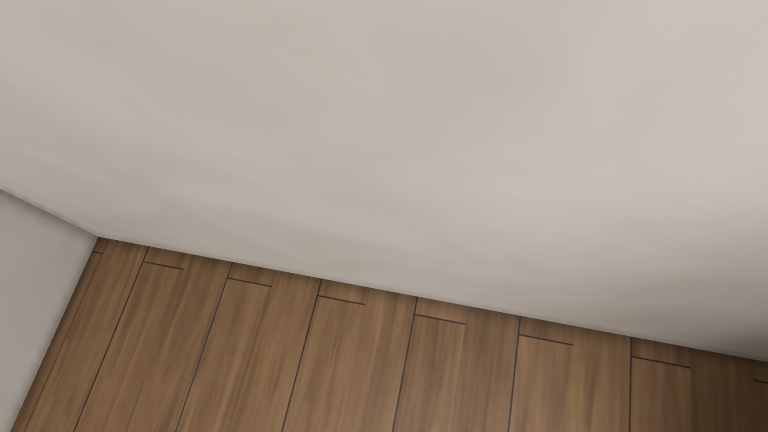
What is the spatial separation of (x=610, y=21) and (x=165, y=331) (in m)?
1.348

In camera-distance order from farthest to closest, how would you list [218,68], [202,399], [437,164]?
[202,399] → [437,164] → [218,68]

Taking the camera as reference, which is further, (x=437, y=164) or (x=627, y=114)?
(x=437, y=164)

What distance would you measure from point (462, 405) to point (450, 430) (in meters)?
0.066

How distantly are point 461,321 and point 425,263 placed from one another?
0.369 metres

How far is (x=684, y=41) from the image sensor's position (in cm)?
30.6

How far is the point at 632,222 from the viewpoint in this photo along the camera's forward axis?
22.49 inches

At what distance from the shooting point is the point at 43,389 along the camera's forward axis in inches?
50.37

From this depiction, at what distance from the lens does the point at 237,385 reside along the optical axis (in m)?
1.232

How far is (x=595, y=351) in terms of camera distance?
1175 mm

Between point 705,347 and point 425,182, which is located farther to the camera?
point 705,347

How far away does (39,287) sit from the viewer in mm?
1264

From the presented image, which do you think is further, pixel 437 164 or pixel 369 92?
pixel 437 164

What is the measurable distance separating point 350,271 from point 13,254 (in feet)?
2.846

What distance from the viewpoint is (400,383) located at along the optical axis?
119.3 centimetres

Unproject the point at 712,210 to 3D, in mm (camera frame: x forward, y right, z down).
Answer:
(503, 361, -6)

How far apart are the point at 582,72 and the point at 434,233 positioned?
0.439 m

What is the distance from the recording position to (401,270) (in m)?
1.039

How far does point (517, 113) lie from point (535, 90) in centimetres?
3.6

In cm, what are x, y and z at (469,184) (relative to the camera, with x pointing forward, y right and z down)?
(56.7, 10.6, -3.9)

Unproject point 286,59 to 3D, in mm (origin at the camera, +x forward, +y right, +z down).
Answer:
(412, -88, -141)

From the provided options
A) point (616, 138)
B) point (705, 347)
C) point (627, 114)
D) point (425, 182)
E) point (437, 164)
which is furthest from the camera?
point (705, 347)

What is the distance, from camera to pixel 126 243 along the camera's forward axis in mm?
1423
